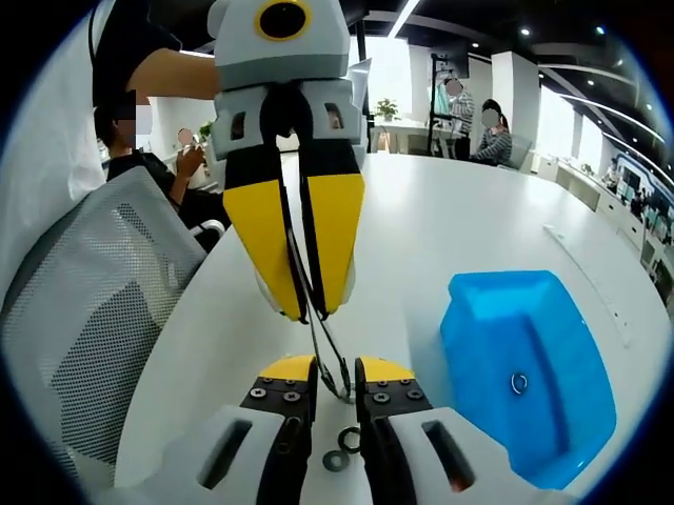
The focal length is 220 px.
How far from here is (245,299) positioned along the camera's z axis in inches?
7.79

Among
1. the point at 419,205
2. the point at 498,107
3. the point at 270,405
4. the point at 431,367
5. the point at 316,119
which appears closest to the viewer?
the point at 270,405

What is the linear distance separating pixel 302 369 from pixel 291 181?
0.441 m

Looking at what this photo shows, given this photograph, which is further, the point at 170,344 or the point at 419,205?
the point at 419,205

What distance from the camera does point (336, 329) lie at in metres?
0.171

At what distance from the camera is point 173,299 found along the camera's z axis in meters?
0.213

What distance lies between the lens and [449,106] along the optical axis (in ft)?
4.380

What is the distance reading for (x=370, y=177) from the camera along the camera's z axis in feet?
1.507

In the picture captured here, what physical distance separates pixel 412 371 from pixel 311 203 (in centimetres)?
13.3

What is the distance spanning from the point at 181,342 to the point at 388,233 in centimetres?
26.5

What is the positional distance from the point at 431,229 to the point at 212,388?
30.3 cm

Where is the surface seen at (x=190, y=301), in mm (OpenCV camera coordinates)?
(-157, 47, 194)

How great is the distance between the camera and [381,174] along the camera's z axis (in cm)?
48.0

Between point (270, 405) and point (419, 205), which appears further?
point (419, 205)

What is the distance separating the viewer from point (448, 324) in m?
0.144

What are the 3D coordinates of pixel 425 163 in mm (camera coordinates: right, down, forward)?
(255, -273, 573)

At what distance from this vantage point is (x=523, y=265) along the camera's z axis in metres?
0.214
